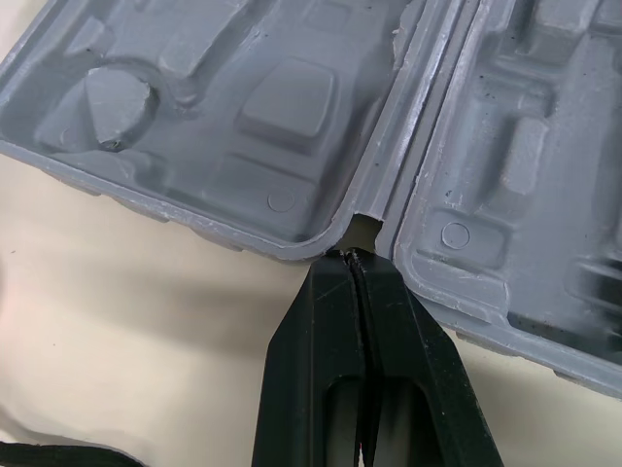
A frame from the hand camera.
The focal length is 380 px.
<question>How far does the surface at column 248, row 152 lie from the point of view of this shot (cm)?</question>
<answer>about 11.7cm</answer>
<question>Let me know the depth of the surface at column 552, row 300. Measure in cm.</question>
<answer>about 9.9cm</answer>
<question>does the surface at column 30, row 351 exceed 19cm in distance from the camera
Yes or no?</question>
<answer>no</answer>
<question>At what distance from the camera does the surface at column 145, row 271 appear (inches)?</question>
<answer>about 4.5in</answer>
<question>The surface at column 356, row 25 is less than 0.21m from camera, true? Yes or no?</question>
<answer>yes</answer>
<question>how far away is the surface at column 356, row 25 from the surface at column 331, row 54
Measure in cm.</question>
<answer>about 1.4cm</answer>
